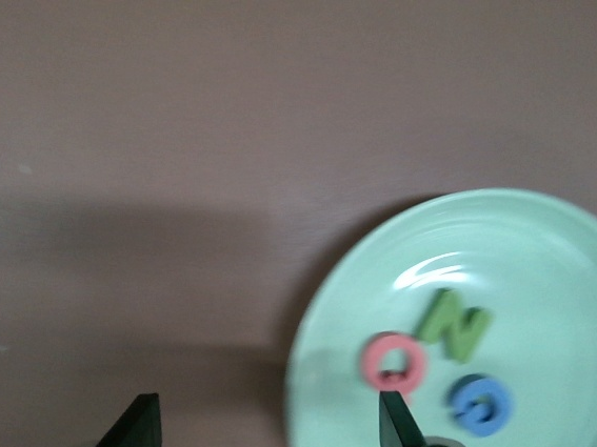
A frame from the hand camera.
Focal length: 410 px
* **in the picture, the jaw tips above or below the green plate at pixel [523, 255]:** Below
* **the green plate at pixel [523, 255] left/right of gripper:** Right
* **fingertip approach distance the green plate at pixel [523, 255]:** 5.3 cm
